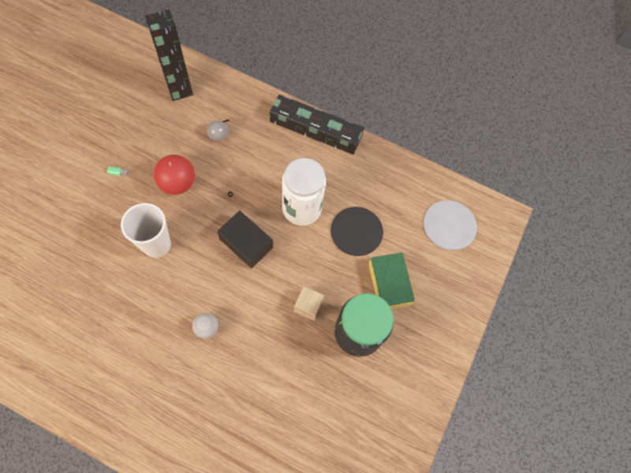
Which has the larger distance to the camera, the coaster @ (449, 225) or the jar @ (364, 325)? coaster
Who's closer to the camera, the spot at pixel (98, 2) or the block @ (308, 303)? block @ (308, 303)
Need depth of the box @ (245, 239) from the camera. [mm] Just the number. 942
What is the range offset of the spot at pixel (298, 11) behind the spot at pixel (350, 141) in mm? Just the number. 1326
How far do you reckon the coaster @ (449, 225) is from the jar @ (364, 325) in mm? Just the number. 305
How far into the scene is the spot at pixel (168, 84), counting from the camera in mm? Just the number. 1035
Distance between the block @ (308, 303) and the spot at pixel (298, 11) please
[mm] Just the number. 1816
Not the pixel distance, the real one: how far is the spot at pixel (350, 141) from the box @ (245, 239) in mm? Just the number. 280
